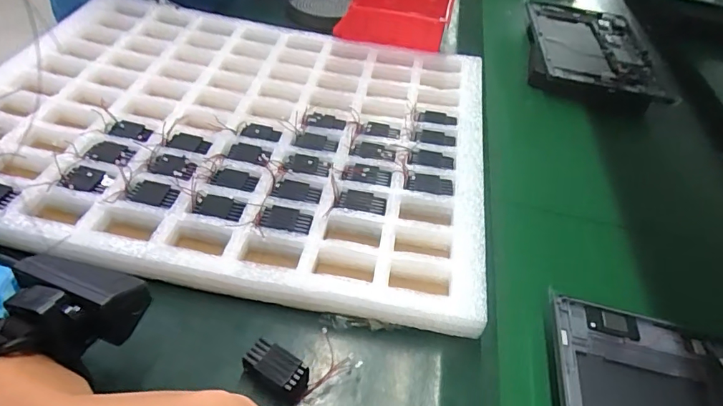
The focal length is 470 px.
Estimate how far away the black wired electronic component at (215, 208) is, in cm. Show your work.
Edges: (196, 203), (242, 212)
True size ≈ 3.7 cm
Size in the image = √((242 − 196)² + (212 − 203)²) = 47 px
Distance from the camera = focal length × true size / size in the image = 470 × 3.7 / 47 = 37.0 cm
